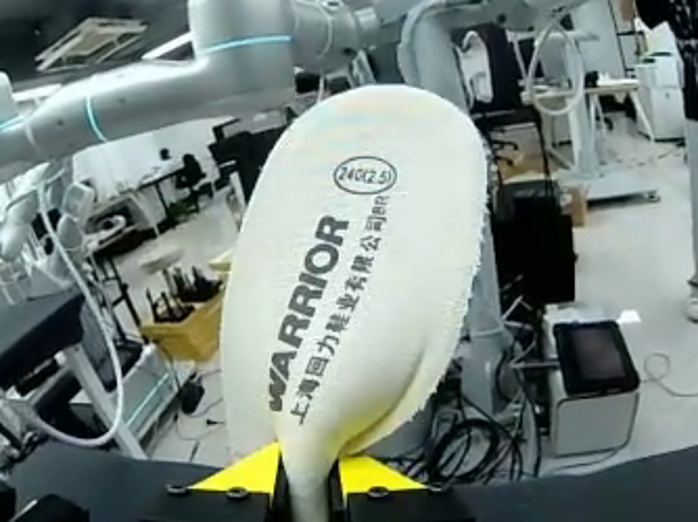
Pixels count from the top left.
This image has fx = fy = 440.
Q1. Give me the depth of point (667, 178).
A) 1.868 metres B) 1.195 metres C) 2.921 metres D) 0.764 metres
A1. C)

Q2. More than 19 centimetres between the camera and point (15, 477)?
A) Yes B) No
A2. A)

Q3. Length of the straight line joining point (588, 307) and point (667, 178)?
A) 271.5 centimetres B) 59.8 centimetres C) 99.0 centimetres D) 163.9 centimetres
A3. A)

